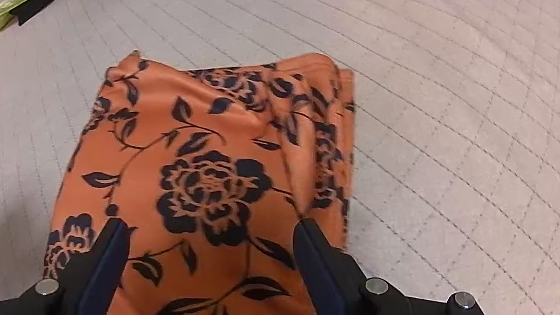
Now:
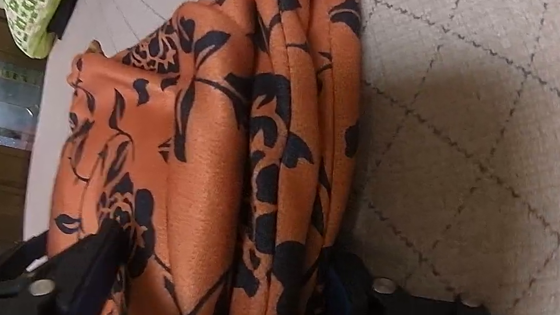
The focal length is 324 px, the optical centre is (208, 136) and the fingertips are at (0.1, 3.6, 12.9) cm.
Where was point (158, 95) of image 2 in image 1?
[238, 112]
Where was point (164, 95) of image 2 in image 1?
[245, 114]
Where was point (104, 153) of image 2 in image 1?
[172, 135]
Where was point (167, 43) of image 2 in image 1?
[246, 84]
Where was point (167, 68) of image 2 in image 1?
[242, 99]
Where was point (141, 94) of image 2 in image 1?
[217, 107]
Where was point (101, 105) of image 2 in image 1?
[151, 102]
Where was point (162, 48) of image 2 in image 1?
[238, 85]
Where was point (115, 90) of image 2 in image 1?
[179, 96]
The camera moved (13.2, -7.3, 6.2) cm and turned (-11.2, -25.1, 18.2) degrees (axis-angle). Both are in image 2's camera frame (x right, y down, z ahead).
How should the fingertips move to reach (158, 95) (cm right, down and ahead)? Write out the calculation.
Match in image 1: (238, 112)
Lens distortion: small
Corrected for the turn = (238, 112) rotated by (11.2, 25.1, -18.2) degrees = (377, 2)
Shift in x = 377 - 158 = 219 px
Pixels from centre = 377 - 208 = 169 px
Depth = (focal length * move right - pixels from centre * move ahead) / shift = (324 * 13.2 - 169 * 6.2) / 219 = (4276.8 - 1047.8) / 219 = 3229 / 219 = 14.7 cm
Right of the camera = (x - centre x) * depth / focal length = (158 - 208) * 14.7 / 324 = -2.3 cm
Down from the camera = (y - centre y) * depth / focal length = (95 - 136) * 14.7 / 324 = -1.9 cm
Offset = (right, down, depth) - fingertips = (-2.3, -1.9, 14.7) - (0.1, 3.6, 12.9) = (-2.4, -5.5, 1.8) cm
Would the fingertips close on that exact spot? no
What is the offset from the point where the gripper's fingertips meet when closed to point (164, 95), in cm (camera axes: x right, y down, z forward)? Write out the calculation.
Match in image 1: (245, 114)
Lens distortion: small
Corrected for the turn = (245, 114) rotated by (11.2, 25.1, -18.2) degrees = (387, 1)
Shift in x = 387 - 164 = 223 px
Pixels from centre = 387 - 208 = 179 px
Depth = (focal length * move right - pixels from centre * move ahead) / shift = (324 * 13.2 - 179 * 6.2) / 223 = (4276.8 - 1109.8) / 223 = 3167 / 223 = 14.2 cm
Right of the camera = (x - centre x) * depth / focal length = (164 - 208) * 14.2 / 324 = -1.9 cm
Down from the camera = (y - centre y) * depth / focal length = (95 - 136) * 14.2 / 324 = -1.8 cm
Offset = (right, down, depth) - fingertips = (-1.9, -1.8, 14.2) - (0.1, 3.6, 12.9) = (-2.0, -5.4, 1.3) cm
Would the fingertips close on that exact spot? no
